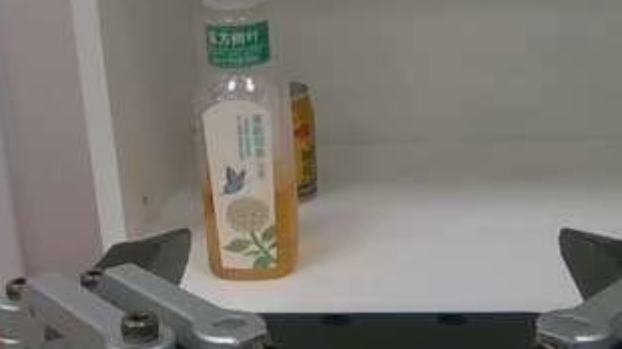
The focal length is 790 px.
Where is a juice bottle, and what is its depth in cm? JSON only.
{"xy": [241, 107], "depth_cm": 49.7}
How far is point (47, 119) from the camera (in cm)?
79.7
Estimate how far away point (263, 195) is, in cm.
51.1
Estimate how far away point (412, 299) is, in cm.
50.3
